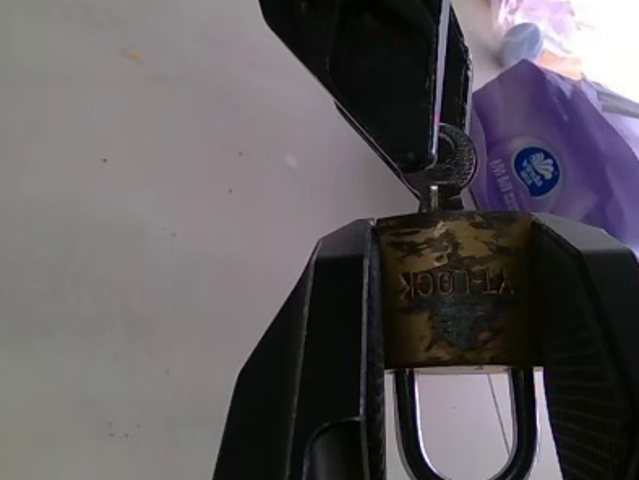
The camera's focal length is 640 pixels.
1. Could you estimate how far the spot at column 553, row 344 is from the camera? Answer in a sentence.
The estimated depth of the spot at column 553, row 344 from the camera is 3.2 inches.
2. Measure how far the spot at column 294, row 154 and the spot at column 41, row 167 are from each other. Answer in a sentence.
The direct distance between the spot at column 294, row 154 and the spot at column 41, row 167 works out to 4.1 inches.
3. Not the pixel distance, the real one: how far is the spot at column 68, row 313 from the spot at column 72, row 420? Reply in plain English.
Straight-line distance, the spot at column 68, row 313 to the spot at column 72, row 420: 1.1 inches.
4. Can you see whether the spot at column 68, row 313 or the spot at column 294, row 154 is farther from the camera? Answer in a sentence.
Checking the spot at column 68, row 313 against the spot at column 294, row 154, the farther from the camera turns out to be the spot at column 294, row 154.
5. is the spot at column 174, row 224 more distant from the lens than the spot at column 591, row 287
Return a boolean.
true
